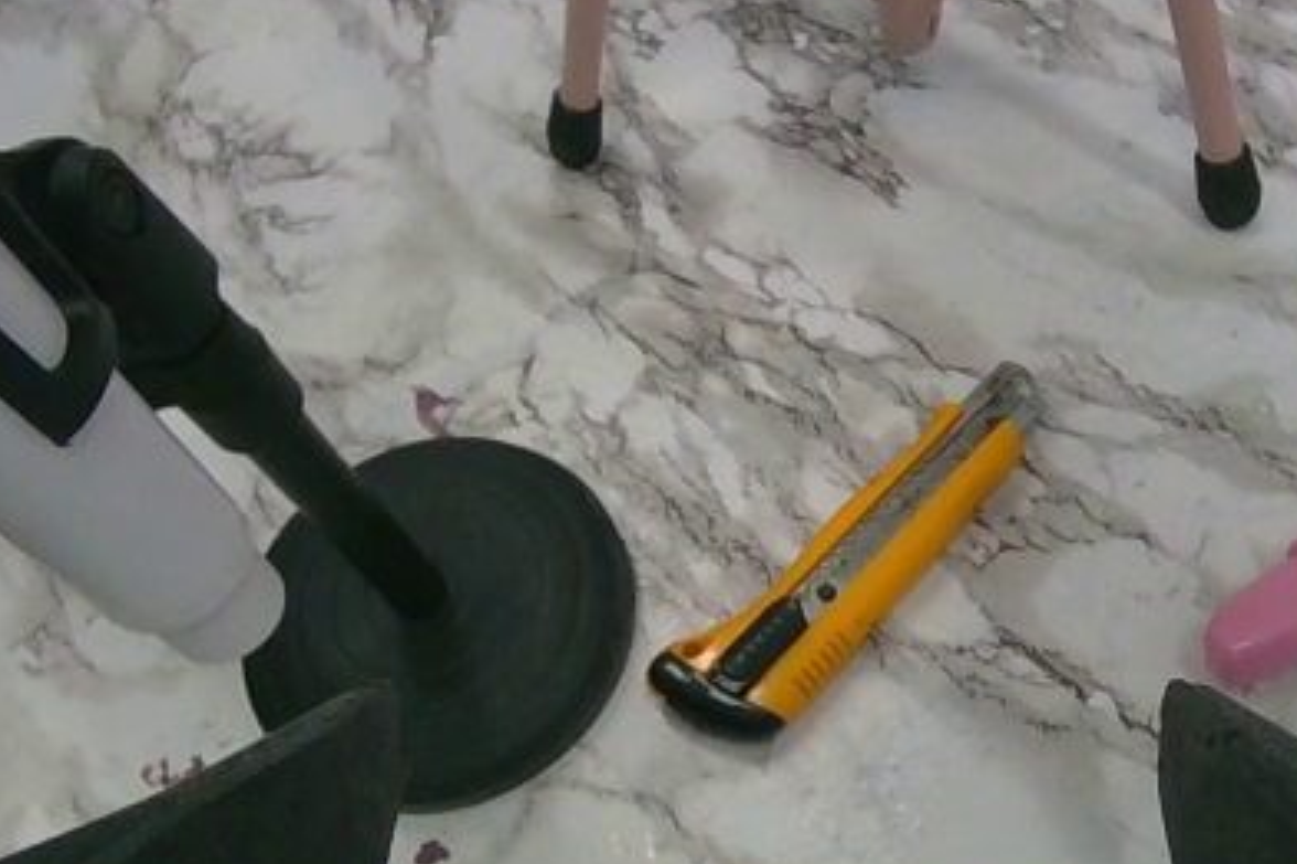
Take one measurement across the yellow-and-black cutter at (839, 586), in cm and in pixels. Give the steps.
True size ≈ 13.7 cm
Opposite edges: (690, 717), (1041, 410)
Size in pixels = √((1041 - 690)² + (717 - 410)²) = 466 px
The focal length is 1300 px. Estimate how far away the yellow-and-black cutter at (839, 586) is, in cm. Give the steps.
Distance from the camera = focal length · true size / size in pixels = 1300 · 13.7 / 466 = 38.2 cm
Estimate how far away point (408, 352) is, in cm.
43.6
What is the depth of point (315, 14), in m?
0.525
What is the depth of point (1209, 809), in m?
0.129
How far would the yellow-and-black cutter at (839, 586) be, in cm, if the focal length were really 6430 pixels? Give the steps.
Distance from the camera = focal length · true size / size in pixels = 6430 · 13.7 / 466 = 189.0 cm
